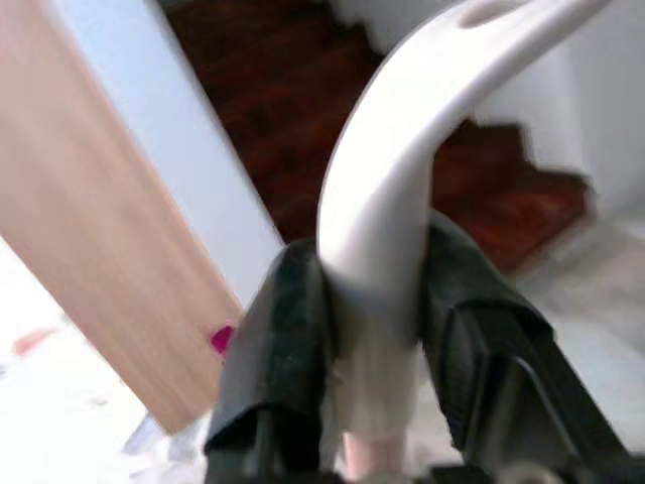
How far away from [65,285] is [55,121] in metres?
0.392

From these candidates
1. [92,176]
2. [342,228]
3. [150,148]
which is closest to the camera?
[342,228]

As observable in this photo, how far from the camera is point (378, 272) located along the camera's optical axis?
0.069m

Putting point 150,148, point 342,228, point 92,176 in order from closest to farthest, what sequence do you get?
1. point 342,228
2. point 150,148
3. point 92,176

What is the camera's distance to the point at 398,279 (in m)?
0.071

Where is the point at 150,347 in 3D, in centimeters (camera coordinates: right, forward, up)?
(-49.2, 110.9, -30.8)

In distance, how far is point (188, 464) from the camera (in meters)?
1.097

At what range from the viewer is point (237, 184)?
849 mm

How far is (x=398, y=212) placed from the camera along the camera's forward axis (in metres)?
0.064

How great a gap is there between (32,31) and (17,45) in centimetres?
4.3

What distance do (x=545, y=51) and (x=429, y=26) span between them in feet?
0.060

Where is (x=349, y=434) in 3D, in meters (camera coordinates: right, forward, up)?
(0.005, 0.099, -0.049)

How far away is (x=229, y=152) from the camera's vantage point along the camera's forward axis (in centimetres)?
82.8

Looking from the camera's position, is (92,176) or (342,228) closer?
(342,228)

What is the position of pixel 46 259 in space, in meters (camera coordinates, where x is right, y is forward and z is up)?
(-0.672, 0.950, -0.056)

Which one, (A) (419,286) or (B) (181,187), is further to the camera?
(B) (181,187)

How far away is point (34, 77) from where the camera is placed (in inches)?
33.55

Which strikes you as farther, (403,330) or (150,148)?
(150,148)

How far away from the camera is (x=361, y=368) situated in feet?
0.279

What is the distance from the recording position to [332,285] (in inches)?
2.90

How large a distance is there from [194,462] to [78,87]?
99.4 cm

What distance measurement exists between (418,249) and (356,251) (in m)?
0.011
